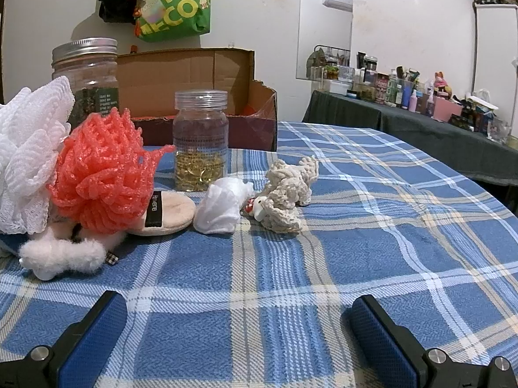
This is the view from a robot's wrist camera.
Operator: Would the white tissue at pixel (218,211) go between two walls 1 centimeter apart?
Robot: no
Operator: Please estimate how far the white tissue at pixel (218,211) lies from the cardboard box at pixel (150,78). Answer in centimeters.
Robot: 45.6 centimeters
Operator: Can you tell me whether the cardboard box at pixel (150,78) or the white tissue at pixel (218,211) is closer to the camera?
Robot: the white tissue
